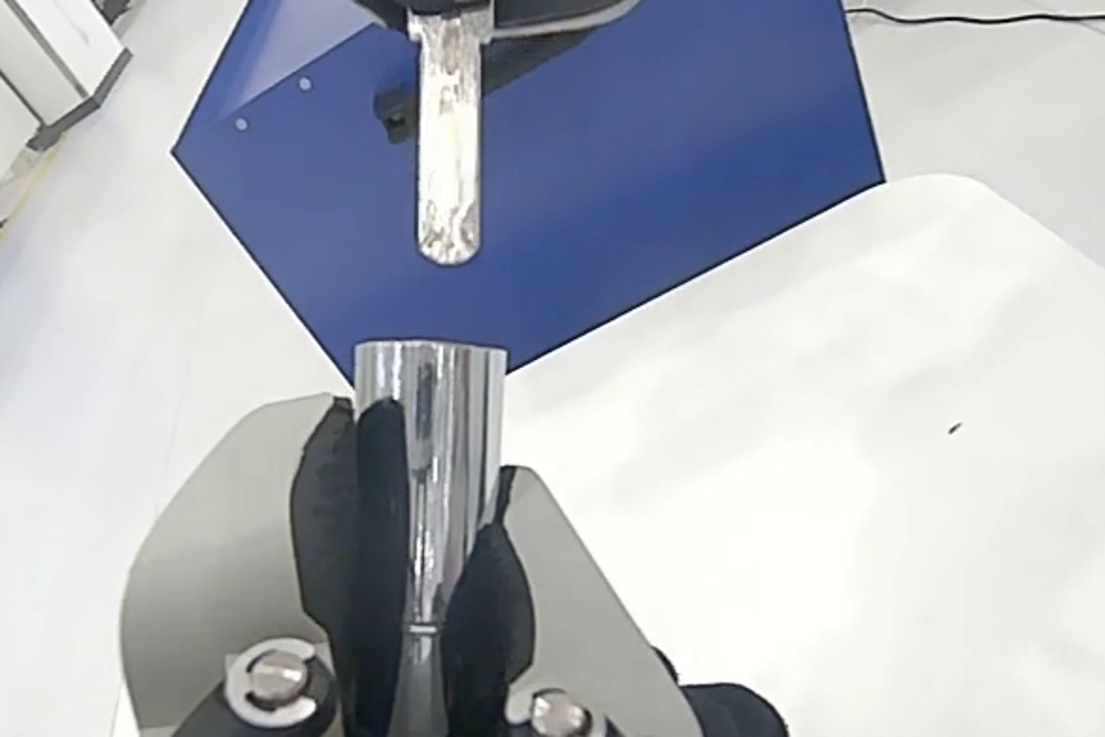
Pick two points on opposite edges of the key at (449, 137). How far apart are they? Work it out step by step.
True span ≈ 3.0 cm
Endpoints: (449, 14), (449, 264)
Span in pixels = 264 − 14 = 250 px
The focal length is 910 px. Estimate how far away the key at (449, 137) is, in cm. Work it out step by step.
Depth = focal length × true span ÷ span in pixels = 910 × 3.0 ÷ 250 = 10.9 cm
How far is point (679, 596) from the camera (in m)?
0.418
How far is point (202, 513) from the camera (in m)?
0.101
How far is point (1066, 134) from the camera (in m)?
1.355
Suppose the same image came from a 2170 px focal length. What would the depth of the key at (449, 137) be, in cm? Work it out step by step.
Depth = focal length × true span ÷ span in pixels = 2170 × 3.0 ÷ 250 = 26.0 cm
